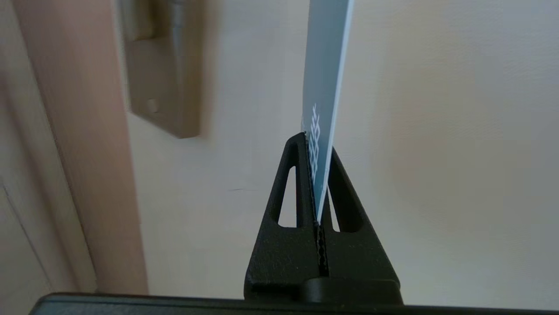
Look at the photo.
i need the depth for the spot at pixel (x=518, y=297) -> 14.7 centimetres
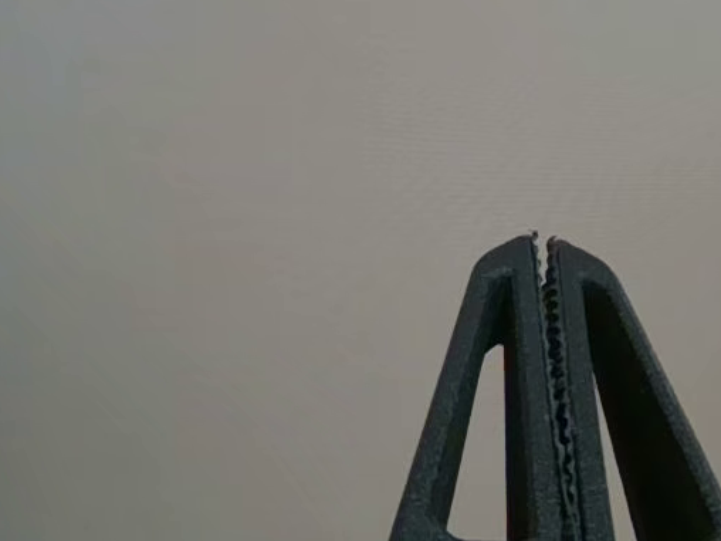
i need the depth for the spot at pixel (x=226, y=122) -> 51.6 centimetres
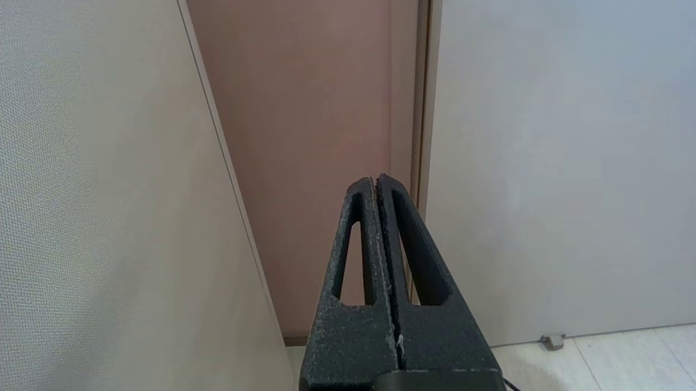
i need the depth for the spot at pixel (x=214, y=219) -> 44.2 centimetres
